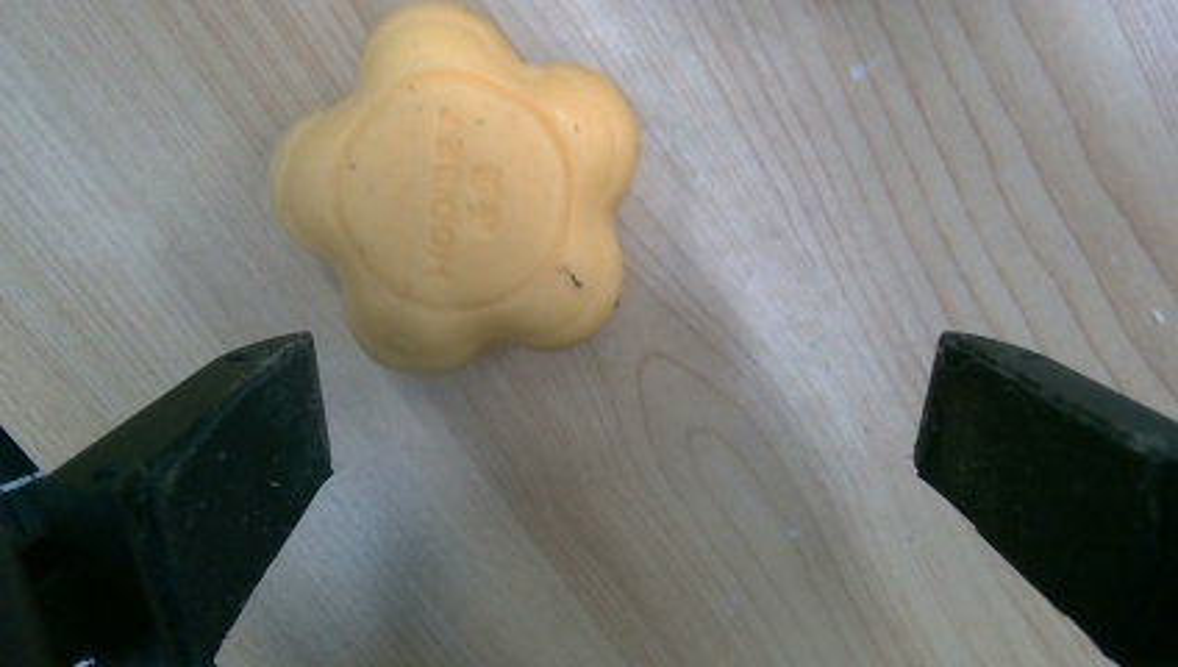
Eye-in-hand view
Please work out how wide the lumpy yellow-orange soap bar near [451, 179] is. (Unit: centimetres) About 6.0 centimetres
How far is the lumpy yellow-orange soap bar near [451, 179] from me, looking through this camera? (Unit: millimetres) About 97 millimetres
